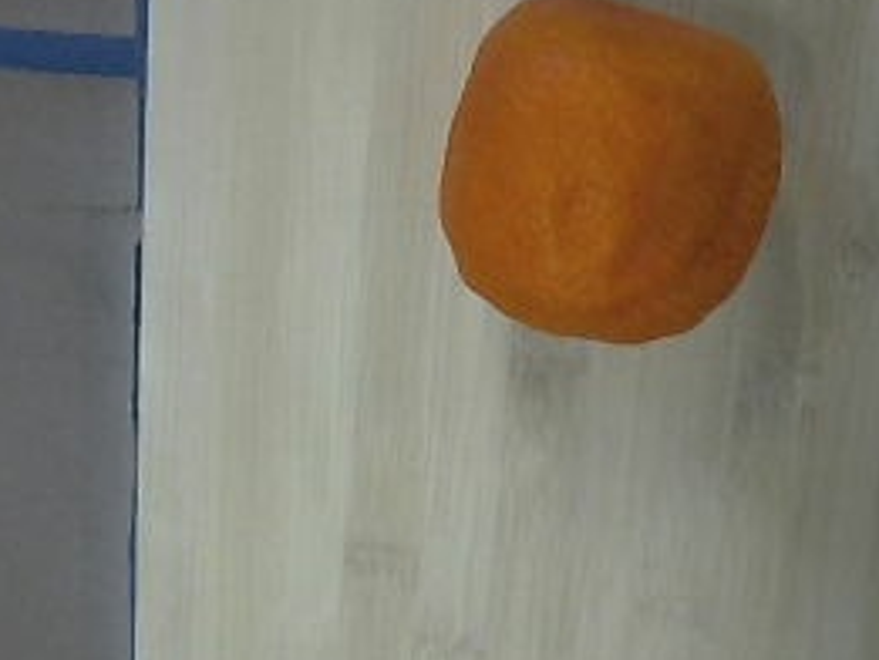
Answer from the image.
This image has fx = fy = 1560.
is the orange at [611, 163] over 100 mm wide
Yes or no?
no
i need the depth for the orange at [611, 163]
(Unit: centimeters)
Maybe 31.1 cm.
